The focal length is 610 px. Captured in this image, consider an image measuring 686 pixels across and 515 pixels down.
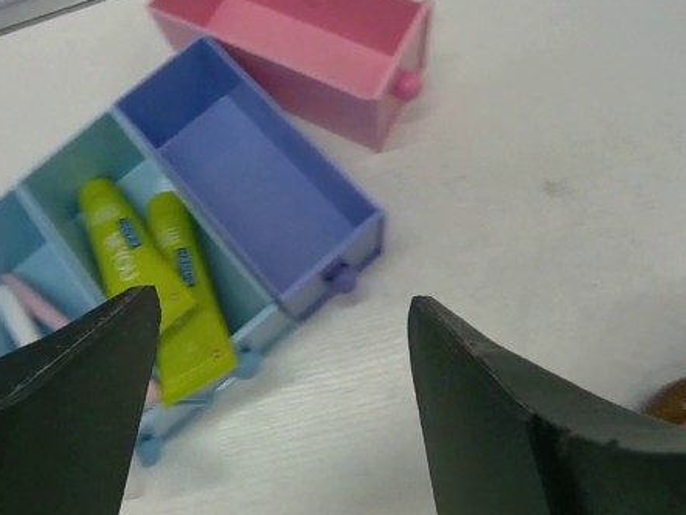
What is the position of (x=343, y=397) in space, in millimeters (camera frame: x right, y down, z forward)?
(0, 86, 381)

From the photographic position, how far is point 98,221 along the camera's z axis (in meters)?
0.364

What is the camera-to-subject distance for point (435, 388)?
0.396 ft

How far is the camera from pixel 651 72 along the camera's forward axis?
0.418 meters

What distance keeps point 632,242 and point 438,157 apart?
132 mm

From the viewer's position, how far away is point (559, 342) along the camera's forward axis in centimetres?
37.9

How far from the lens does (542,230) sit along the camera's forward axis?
39.7 centimetres

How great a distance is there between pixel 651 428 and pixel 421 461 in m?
0.309

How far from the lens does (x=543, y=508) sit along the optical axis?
0.067 meters

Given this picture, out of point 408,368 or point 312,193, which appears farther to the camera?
point 312,193

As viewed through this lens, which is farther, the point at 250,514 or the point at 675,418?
the point at 250,514

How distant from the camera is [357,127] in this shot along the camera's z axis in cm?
39.7

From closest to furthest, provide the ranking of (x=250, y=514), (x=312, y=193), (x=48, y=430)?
(x=48, y=430) → (x=250, y=514) → (x=312, y=193)

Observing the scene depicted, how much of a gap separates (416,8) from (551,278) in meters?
0.186

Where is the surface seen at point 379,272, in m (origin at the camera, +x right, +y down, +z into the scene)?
(0.023, 0.009, 0.400)

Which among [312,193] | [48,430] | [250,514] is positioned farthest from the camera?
[312,193]

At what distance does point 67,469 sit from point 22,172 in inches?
16.11

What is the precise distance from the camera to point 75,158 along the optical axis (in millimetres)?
374

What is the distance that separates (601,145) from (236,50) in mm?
244

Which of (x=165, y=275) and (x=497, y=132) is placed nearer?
(x=165, y=275)

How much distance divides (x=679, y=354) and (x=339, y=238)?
0.214m

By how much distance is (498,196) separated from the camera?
0.405 meters

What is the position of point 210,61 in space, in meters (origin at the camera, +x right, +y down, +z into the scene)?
(-0.087, -0.129, 0.391)
